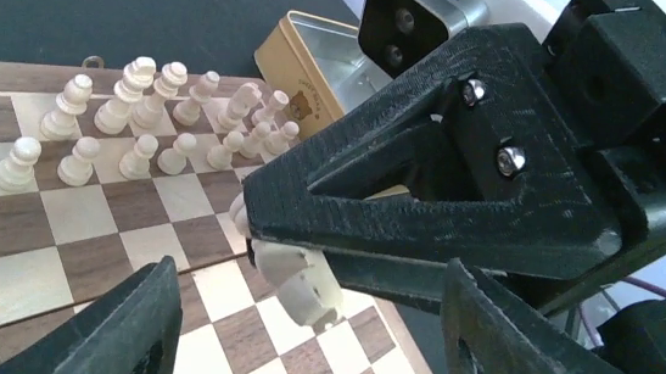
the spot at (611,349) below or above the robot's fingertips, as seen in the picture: Below.
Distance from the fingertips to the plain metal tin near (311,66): 13.3 inches.
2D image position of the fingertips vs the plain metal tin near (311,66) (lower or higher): Lower.
